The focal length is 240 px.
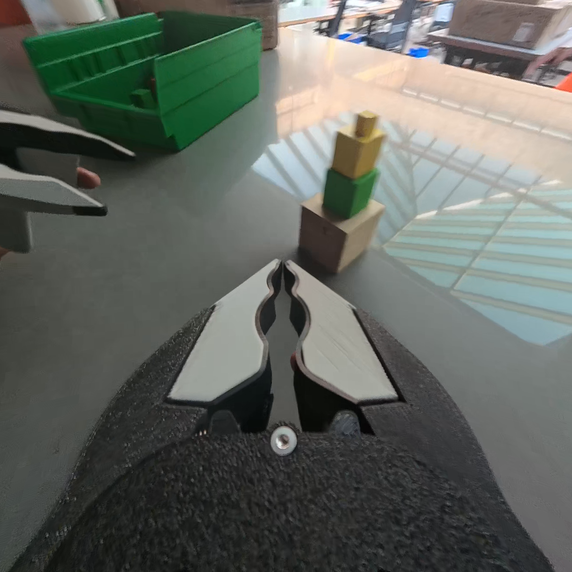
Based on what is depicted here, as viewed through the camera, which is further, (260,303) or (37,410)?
(37,410)

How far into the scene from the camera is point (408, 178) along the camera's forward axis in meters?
0.32

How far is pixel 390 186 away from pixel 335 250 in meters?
0.17

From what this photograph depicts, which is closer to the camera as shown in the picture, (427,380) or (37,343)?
(427,380)

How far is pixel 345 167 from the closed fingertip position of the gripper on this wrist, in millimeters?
83

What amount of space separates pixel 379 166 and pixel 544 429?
318mm

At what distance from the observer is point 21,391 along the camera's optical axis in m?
0.16

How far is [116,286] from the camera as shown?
0.698ft

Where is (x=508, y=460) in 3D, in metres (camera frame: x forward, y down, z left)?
(0.143, 0.104, -0.133)

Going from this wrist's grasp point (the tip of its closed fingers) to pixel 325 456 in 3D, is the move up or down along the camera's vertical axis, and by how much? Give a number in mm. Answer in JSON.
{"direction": "down", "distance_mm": 49}

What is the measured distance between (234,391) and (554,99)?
81.4 centimetres

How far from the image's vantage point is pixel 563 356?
18.1cm

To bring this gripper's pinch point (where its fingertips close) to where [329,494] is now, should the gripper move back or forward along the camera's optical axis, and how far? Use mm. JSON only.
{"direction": "back", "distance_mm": 108}

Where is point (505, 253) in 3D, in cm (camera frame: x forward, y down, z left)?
(24.2, -3.3, -22.1)

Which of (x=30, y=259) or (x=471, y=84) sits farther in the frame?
(x=471, y=84)

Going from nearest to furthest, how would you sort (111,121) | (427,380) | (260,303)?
(427,380), (260,303), (111,121)

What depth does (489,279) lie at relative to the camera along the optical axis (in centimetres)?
22.1

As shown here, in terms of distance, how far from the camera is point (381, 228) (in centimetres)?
26.1

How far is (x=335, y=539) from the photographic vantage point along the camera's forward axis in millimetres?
39

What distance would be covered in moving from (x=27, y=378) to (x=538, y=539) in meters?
0.32

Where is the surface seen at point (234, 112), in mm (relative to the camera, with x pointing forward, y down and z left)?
(435, -315, 93)

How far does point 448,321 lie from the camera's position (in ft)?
0.65

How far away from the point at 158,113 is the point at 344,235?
28.8 cm

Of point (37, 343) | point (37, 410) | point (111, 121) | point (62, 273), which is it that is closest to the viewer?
point (37, 410)

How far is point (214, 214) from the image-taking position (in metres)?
0.27

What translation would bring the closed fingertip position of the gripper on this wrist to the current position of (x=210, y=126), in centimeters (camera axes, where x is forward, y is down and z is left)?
(23.7, -24.4, 12.2)

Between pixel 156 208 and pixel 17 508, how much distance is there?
0.840ft
